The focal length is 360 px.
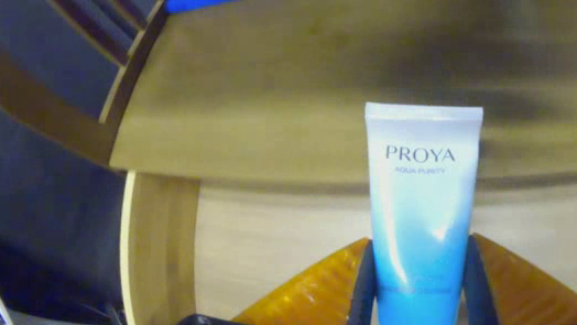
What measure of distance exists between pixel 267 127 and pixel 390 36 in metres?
0.116

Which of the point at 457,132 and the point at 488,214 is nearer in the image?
the point at 457,132

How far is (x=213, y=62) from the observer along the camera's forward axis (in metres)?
0.293

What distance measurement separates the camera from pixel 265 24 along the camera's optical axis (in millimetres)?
286

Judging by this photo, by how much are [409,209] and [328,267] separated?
0.128 ft

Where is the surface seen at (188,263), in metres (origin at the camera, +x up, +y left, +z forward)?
(-0.127, 0.118, 0.363)

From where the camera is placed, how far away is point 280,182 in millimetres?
233

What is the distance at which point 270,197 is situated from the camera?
361mm

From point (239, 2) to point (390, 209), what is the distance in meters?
0.286

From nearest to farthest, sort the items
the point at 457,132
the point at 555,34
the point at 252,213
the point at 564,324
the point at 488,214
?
the point at 564,324
the point at 457,132
the point at 555,34
the point at 488,214
the point at 252,213

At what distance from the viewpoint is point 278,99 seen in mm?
251

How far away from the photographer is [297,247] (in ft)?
1.098

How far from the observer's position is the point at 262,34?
283 millimetres

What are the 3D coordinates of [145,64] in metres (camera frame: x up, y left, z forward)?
(0.102, 0.157, 0.334)

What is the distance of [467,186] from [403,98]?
11.6cm

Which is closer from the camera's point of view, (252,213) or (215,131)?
(215,131)

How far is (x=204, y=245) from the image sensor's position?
1.225 feet
